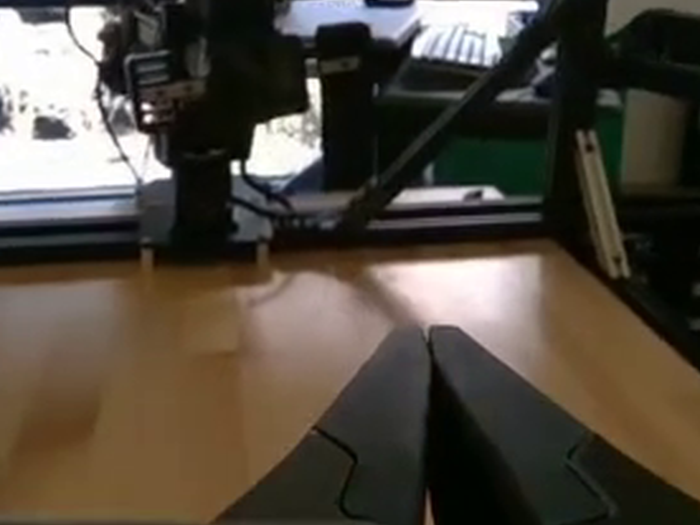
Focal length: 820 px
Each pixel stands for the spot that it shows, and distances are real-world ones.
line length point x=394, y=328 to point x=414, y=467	59 cm.
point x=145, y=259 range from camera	77 cm.
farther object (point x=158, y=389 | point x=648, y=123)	Point x=648, y=123.
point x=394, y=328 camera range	66 cm.
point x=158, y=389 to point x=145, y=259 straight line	22 cm.
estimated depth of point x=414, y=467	7 cm.
